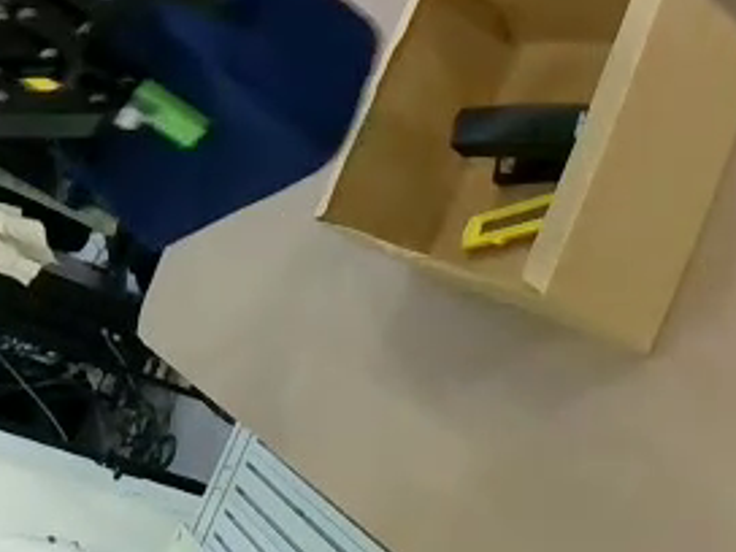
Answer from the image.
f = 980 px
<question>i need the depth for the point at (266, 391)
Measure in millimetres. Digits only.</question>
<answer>803</answer>
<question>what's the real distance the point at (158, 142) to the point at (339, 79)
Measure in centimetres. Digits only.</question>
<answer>10.5</answer>
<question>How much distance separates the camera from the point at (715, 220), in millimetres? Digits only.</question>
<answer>491</answer>
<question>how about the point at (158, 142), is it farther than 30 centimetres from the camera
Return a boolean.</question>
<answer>true</answer>
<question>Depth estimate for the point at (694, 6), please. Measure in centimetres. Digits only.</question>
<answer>46.5</answer>
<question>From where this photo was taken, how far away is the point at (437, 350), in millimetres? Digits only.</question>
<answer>644</answer>
